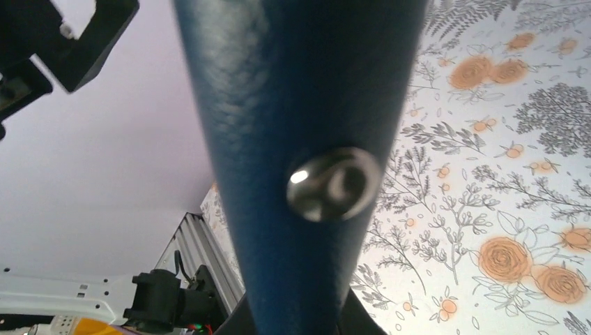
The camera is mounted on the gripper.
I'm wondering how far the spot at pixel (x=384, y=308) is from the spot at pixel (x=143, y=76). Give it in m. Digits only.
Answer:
0.626
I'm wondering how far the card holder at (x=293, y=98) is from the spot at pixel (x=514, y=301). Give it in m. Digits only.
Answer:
0.306
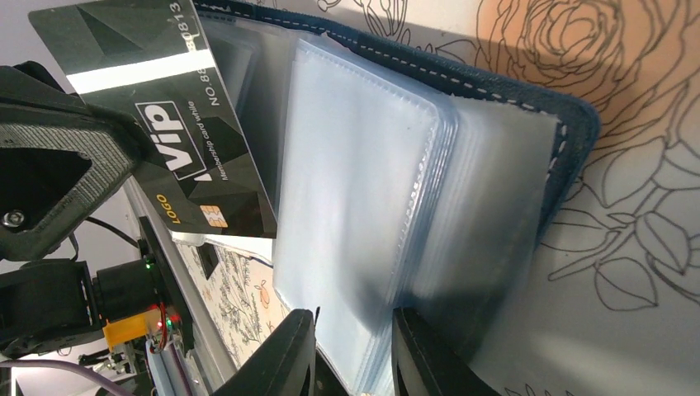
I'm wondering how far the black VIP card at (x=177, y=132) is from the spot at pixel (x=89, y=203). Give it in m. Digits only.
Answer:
0.051
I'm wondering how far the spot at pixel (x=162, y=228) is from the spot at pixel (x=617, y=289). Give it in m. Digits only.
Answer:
0.482
